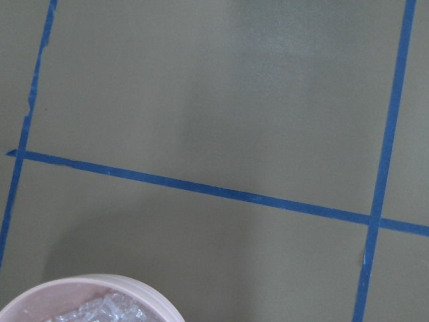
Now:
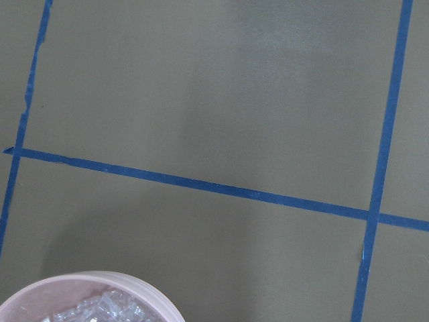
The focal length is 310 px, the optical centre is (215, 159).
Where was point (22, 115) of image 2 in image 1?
[25, 117]
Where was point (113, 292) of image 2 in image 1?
[115, 294]
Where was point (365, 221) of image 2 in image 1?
[367, 226]
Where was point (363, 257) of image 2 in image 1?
[364, 262]
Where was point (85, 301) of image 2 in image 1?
[87, 304]
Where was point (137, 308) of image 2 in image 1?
[139, 311]
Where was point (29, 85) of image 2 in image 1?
[32, 88]
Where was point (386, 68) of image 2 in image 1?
[388, 74]
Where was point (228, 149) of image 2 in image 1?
[230, 153]
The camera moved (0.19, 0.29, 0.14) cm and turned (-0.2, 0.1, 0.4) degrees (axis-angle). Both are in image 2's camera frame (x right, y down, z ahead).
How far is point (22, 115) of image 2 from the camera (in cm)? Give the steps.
Same point in image 1: (25, 117)
Lens distortion: small
Corrected for the turn = (25, 117) rotated by (0.2, -0.1, -0.4) degrees = (24, 117)
Disparity in x = 24 − 22 = 2 px, too small to triangulate
Depth by eye ≈ 36.7 cm
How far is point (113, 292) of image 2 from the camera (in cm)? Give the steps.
Same point in image 1: (115, 294)
Lens distortion: small
Corrected for the turn = (115, 294) rotated by (0.2, -0.1, -0.4) degrees = (115, 293)
Disparity in x = 115 − 113 = 2 px, too small to triangulate
Depth by eye ≈ 31.5 cm
